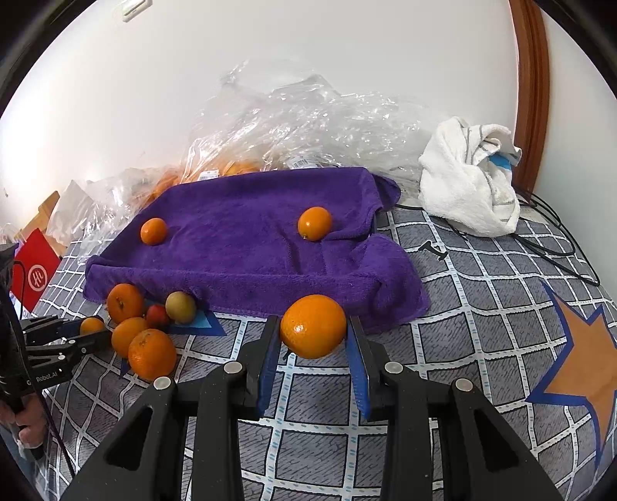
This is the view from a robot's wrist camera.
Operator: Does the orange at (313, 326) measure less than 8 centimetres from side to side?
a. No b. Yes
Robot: b. Yes
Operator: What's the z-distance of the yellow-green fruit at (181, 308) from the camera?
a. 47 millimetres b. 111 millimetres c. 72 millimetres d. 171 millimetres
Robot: d. 171 millimetres
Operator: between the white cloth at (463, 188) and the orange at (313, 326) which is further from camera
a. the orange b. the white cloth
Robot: b. the white cloth
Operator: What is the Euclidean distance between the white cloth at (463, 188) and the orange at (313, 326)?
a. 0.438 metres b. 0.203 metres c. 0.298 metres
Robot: b. 0.203 metres
